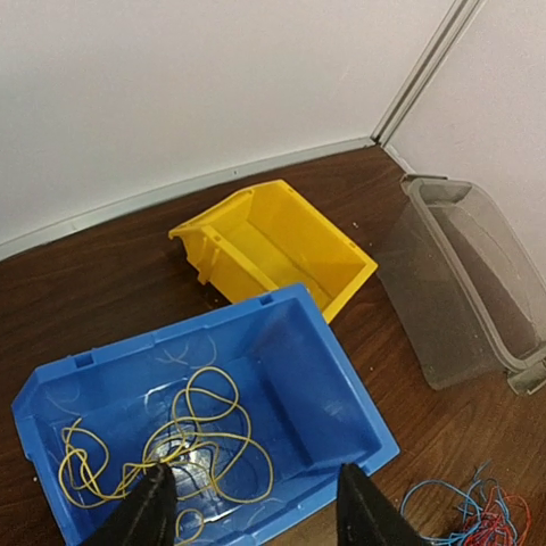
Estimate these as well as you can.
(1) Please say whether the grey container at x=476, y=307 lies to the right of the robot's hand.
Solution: Yes.
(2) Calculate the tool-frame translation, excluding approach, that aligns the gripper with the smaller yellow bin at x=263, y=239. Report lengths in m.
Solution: Right 0.009 metres, down 0.052 metres.
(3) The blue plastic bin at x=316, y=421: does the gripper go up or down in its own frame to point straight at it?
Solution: Down.
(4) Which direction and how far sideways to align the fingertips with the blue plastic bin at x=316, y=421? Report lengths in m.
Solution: Right 0.052 metres.
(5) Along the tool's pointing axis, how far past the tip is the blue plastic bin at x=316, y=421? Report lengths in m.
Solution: Around 0.170 metres.
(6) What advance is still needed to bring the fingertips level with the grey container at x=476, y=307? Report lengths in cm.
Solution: Around 22.6 centimetres.
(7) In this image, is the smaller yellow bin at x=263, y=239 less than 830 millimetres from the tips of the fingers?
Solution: Yes.
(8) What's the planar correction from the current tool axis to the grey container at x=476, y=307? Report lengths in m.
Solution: Right 0.212 metres, down 0.067 metres.
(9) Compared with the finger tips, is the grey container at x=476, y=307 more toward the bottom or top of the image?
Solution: Top.
